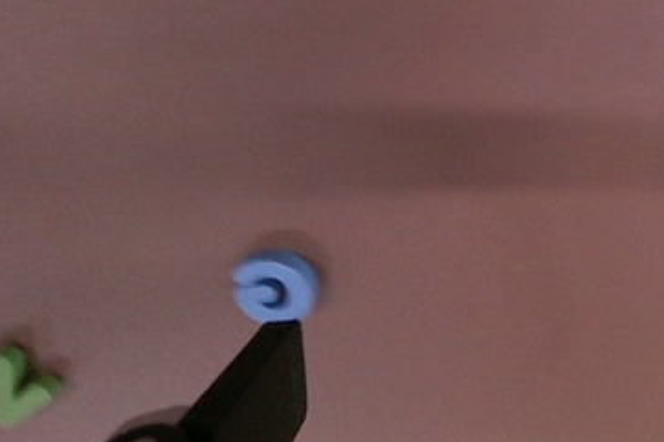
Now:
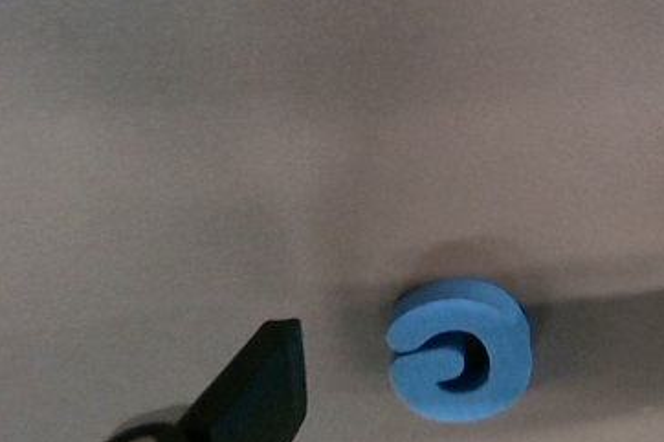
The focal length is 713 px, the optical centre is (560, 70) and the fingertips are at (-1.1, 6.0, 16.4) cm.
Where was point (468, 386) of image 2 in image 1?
[278, 306]
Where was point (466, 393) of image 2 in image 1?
[277, 310]
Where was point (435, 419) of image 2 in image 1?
[259, 321]
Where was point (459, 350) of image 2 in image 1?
[272, 288]
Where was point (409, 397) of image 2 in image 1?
[246, 308]
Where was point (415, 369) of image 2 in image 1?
[249, 295]
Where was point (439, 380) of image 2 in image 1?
[261, 301]
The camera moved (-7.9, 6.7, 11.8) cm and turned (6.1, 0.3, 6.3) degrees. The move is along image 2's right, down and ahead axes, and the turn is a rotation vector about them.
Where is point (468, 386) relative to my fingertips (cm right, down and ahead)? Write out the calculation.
Match in image 1: (278, 306)
Lens distortion: small
With the camera's turn undone = (278, 306) rotated by (-6.1, -0.3, -6.3) degrees = (294, 426)
Disparity in x = 294 − 468 = -174 px
Pixels from centre = 294 − 560 = -266 px
Depth = (focal length × move right − pixels from centre × move ahead) ÷ disparity = (713 × (-7.9) − (-266) × 11.8) ÷ (-174) = (-5632.7 − (-3138.8)) ÷ (-174) = -2493.9 ÷ (-174) = 14.3 cm
Right of the camera = (x − centre x) × depth ÷ focal length = (468 − 560) × 14.3 ÷ 713 = -1.8 cm
Down from the camera = (y − centre y) × depth ÷ focal length = (386 − 70) × 14.3 ÷ 713 = 6.3 cm
From the fingertips = (right, down, depth) − fingertips = (-1.8, 6.3, 14.3) − (-1.1, 6.0, 16.4) = (-0.7, 0.3, -2.1) cm
Would closing now pinch that exact spot? yes
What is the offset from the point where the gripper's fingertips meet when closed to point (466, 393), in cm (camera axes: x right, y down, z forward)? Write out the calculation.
Match in image 1: (277, 310)
Lens distortion: small
With the camera's turn undone = (277, 310) rotated by (-6.1, -0.3, -6.3) degrees = (293, 430)
Disparity in x = 293 − 466 = -173 px
Pixels from centre = 293 − 560 = -267 px
Depth = (focal length × move right − pixels from centre × move ahead) ÷ disparity = (713 × (-7.9) − (-267) × 11.8) ÷ (-173) = (-5632.7 − (-3150.6)) ÷ (-173) = -2482.1 ÷ (-173) = 14.3 cm
Right of the camera = (x − centre x) × depth ÷ focal length = (466 − 560) × 14.3 ÷ 713 = -1.9 cm
Down from the camera = (y − centre y) × depth ÷ focal length = (393 − 70) × 14.3 ÷ 713 = 6.5 cm
From the fingertips = (right, down, depth) − fingertips = (-1.9, 6.5, 14.3) − (-1.1, 6.0, 16.4) = (-0.8, 0.5, -2.1) cm
Would closing now pinch that exact spot? yes
